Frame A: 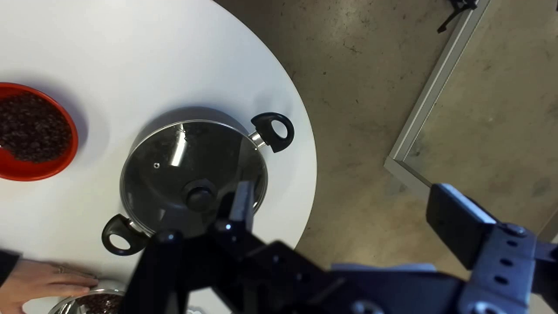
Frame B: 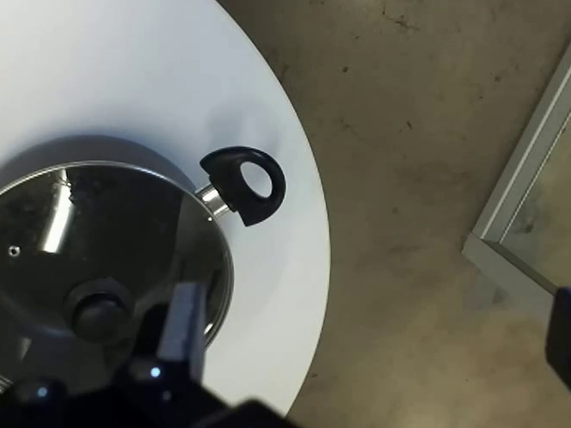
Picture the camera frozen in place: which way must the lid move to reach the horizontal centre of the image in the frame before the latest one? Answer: right
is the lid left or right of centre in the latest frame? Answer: left
